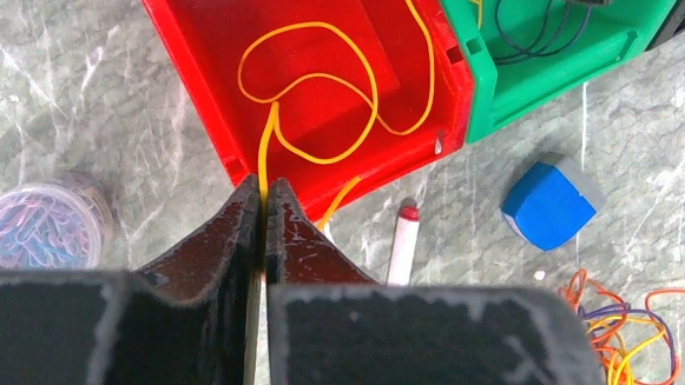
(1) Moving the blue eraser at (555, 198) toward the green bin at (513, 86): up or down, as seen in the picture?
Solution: up
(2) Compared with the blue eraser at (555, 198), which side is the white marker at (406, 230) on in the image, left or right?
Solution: left
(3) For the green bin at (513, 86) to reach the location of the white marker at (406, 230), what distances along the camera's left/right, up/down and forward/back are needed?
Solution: left by 5.0 centimetres, down by 8.5 centimetres, forward by 3.6 centimetres
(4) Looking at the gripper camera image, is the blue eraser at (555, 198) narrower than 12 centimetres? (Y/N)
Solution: Y
